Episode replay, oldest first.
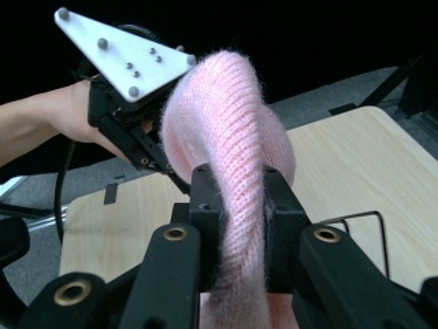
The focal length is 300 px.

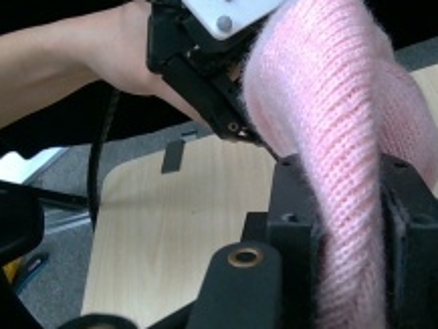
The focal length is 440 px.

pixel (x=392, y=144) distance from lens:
126 mm
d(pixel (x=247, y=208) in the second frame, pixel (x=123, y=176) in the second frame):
162 mm
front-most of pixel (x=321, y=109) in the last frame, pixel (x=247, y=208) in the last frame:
pixel (x=321, y=109) in the last frame
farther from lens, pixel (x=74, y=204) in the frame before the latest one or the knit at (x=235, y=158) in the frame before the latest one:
pixel (x=74, y=204) in the frame before the latest one
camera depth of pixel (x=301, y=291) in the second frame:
79 mm
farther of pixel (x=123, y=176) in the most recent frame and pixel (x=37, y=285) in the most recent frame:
pixel (x=37, y=285) in the most recent frame
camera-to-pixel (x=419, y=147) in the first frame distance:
485 mm
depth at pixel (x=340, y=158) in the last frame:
81 mm
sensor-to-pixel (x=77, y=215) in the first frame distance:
504 mm
